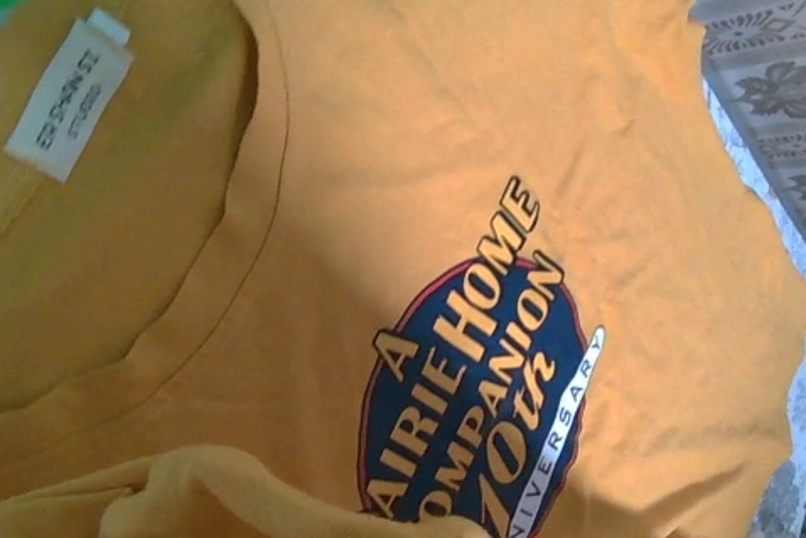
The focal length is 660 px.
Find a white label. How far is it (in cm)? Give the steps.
Location: (80, 81)
Opposite edges: (33, 164), (115, 20)
Span in pixels = √((115 − 33)² + (164 − 20)²) = 166 px
True span ≈ 4.7 cm
Depth = focal length × true span / span in pixels = 660 × 4.7 / 166 = 18.7 cm
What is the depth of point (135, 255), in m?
0.196
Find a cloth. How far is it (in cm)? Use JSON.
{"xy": [405, 231], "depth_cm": 26.6}
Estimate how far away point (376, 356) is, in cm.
26.5
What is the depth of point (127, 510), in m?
0.099
